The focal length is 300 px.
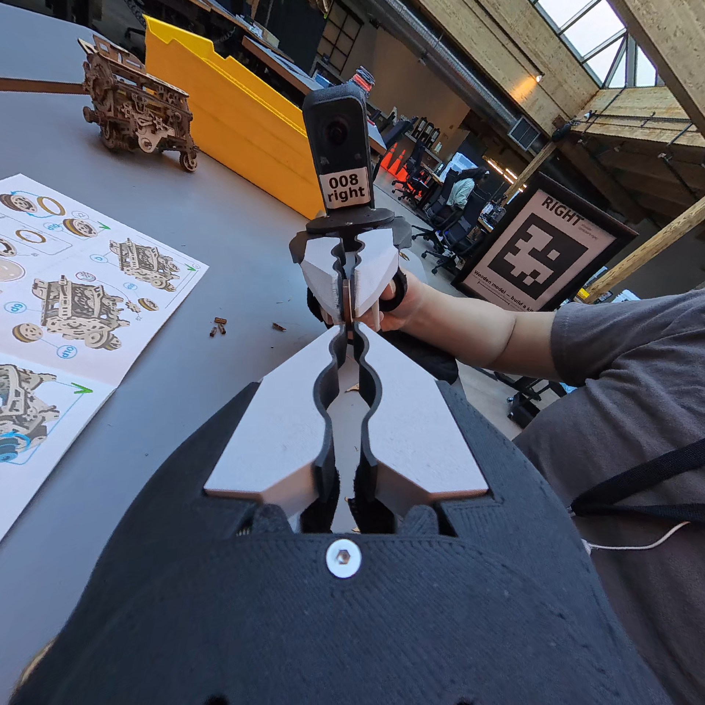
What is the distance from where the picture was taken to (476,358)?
42.8 centimetres

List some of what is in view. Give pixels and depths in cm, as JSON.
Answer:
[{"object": "built wooden model", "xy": [133, 110], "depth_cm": 29.9}, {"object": "instruction sheet", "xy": [76, 286], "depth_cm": 18.8}, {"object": "yellow bin", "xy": [236, 126], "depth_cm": 41.3}, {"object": "flat round wooden disc", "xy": [346, 301], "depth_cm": 14.0}]

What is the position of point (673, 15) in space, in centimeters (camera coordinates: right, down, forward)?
(304.4, -319.1, 280.4)

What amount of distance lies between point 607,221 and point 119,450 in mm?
893

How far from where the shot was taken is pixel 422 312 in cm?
35.5

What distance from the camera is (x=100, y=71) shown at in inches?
10.93

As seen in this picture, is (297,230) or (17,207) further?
(297,230)

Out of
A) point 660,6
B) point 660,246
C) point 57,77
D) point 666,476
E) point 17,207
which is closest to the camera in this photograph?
point 17,207

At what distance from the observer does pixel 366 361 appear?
0.344 ft

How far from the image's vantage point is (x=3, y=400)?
0.13 meters

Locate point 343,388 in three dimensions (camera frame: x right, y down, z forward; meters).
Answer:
(-0.008, 0.033, 0.271)

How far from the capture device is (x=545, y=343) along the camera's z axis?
1.298 ft

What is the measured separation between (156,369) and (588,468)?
0.38 metres

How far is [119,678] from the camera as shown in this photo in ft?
0.13

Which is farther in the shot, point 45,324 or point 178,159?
point 178,159

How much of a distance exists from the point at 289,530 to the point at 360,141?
254 millimetres

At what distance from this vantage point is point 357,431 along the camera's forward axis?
0.805 feet

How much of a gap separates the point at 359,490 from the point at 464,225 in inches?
155.19
